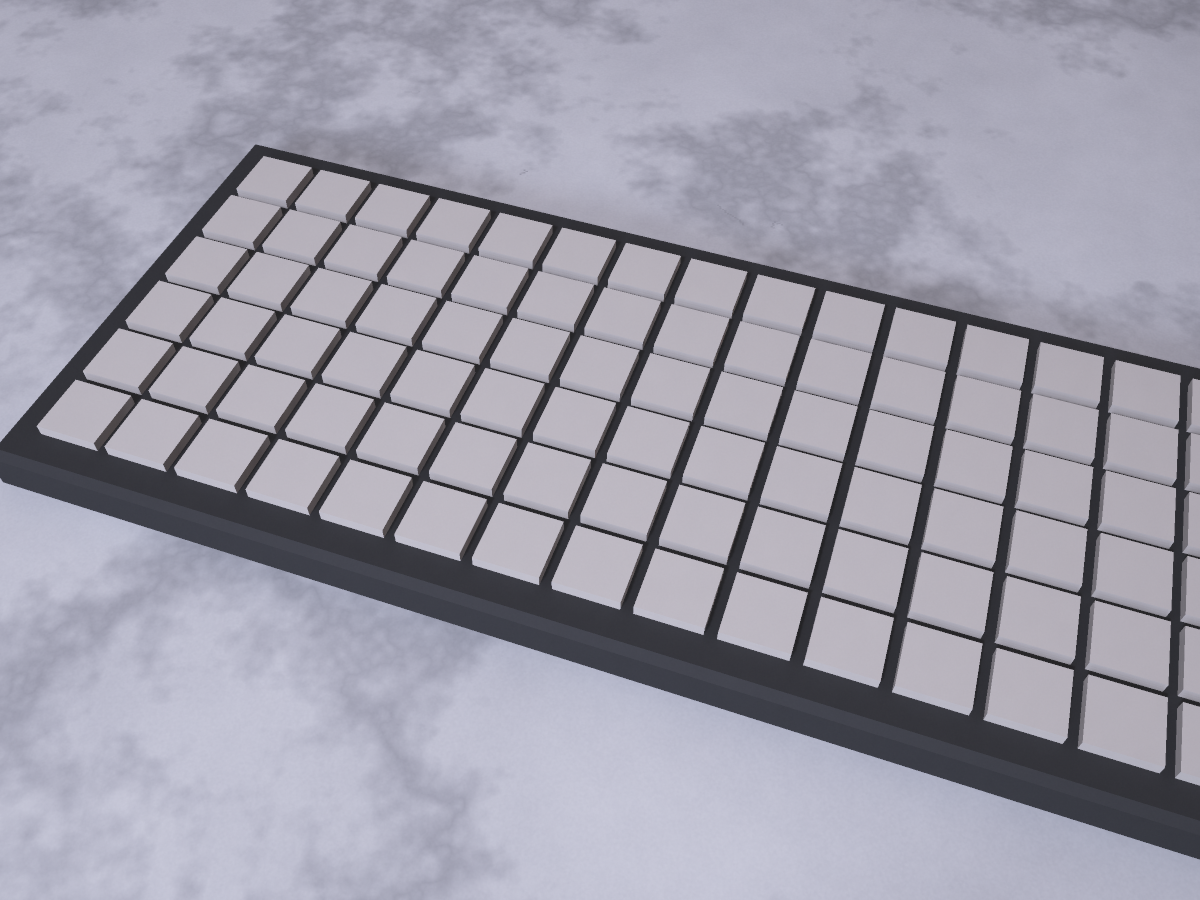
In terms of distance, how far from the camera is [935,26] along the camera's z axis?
42.4 centimetres

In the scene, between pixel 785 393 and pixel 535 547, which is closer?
pixel 535 547

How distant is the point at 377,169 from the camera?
1.210ft

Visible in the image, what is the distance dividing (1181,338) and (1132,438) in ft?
0.21

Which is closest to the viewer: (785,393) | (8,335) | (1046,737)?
(1046,737)

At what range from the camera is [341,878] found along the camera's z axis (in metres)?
0.23

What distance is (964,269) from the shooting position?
1.127 ft

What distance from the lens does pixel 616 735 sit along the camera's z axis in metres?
0.25

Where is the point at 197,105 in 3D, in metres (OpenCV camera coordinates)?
(-0.135, -0.116, 0.389)

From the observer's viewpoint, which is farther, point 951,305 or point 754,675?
point 951,305

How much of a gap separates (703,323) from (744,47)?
0.16 metres

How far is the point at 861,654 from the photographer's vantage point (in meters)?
0.24

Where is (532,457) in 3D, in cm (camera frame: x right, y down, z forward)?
(-1.6, 0.2, 27.6)

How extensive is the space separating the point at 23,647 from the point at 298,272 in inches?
4.62

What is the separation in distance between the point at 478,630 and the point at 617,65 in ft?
0.75

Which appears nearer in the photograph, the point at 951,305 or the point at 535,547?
the point at 535,547

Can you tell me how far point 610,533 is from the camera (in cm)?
26.6

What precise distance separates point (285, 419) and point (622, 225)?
0.12 m

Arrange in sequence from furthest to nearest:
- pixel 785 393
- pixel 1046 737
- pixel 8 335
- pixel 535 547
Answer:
pixel 8 335 > pixel 785 393 > pixel 535 547 > pixel 1046 737

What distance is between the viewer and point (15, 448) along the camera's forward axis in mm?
279

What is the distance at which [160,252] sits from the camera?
34.4 cm

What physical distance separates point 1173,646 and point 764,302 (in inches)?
5.09

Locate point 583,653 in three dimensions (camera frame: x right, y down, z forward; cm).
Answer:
(-0.4, 4.5, 25.4)
